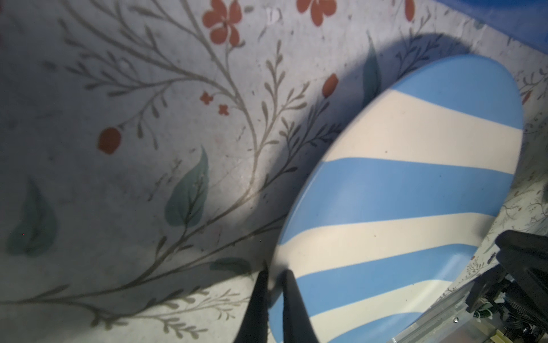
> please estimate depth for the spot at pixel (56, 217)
6.2 cm
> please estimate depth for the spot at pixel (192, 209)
7.8 cm
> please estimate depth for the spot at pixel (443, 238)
15.0 cm
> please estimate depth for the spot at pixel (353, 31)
7.8 cm
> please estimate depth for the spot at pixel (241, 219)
8.9 cm
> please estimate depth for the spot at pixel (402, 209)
11.7 cm
